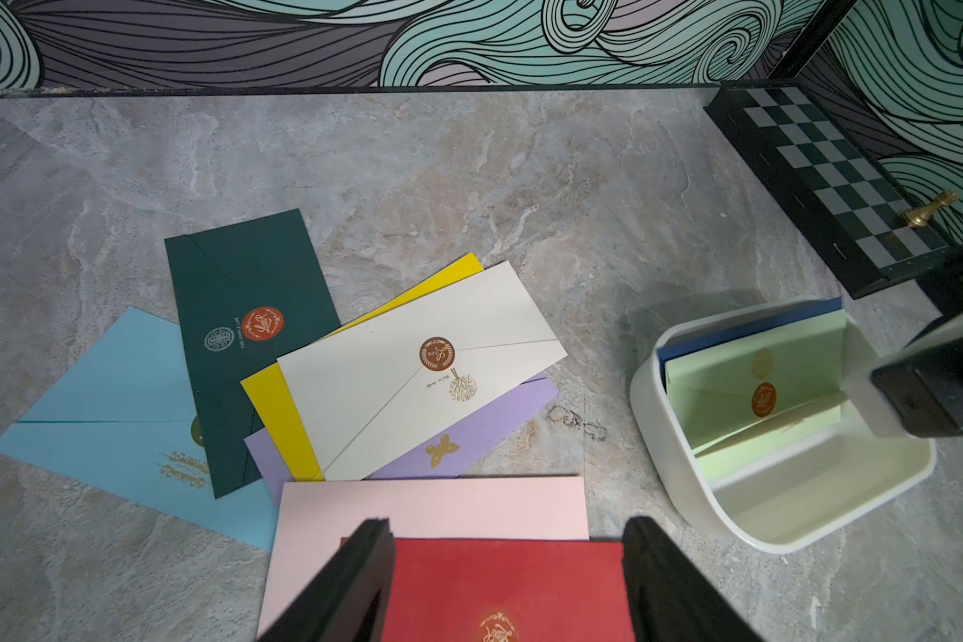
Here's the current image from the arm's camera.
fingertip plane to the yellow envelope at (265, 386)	0.167 m
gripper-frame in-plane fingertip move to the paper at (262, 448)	Left by 0.179 m and down by 0.105 m
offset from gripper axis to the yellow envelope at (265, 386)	Left by 0.187 m and down by 0.076 m
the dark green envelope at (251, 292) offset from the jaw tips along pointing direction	0.226 m
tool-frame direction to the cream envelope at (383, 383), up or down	Down
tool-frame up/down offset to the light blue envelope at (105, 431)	Down by 0.085 m
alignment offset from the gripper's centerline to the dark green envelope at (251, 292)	Left by 0.219 m and down by 0.027 m
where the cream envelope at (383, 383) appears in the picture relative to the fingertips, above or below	Above
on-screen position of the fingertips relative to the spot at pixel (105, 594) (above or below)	Above
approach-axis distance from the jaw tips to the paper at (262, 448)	0.135 m
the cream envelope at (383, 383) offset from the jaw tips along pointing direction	0.183 m
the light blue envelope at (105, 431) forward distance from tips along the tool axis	0.130 m
